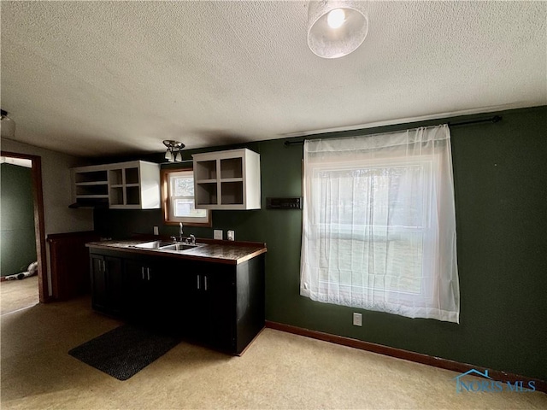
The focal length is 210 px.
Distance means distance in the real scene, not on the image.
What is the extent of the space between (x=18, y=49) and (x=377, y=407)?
3256mm

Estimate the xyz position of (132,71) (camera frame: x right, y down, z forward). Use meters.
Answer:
(-0.90, -0.85, 1.36)

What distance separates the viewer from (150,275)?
2496 mm

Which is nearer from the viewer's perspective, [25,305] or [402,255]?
[402,255]

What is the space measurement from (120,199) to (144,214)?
418 mm

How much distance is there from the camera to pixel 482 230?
184 cm

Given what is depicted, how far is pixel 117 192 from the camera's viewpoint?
3344 millimetres

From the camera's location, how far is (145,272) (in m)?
2.53

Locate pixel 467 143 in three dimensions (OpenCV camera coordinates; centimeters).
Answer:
(169, -53, 186)

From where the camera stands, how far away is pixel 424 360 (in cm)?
200

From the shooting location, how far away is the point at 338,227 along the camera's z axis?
224 centimetres

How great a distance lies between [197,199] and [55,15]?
74.4 inches

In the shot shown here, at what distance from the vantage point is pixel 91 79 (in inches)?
57.6

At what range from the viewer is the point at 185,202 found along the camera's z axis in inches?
128

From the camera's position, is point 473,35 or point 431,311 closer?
point 473,35

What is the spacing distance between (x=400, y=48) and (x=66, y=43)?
69.8 inches

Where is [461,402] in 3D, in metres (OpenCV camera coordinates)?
(1.41, 1.48, 1.61)

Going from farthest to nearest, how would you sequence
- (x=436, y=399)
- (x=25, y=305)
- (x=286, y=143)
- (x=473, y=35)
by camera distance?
(x=25, y=305) → (x=286, y=143) → (x=436, y=399) → (x=473, y=35)

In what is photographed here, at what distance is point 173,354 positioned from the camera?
2137 mm

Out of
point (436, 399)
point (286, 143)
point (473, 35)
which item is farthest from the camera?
point (286, 143)

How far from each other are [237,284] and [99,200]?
296cm

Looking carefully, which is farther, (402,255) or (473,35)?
(402,255)

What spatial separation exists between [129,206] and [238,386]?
8.84 ft
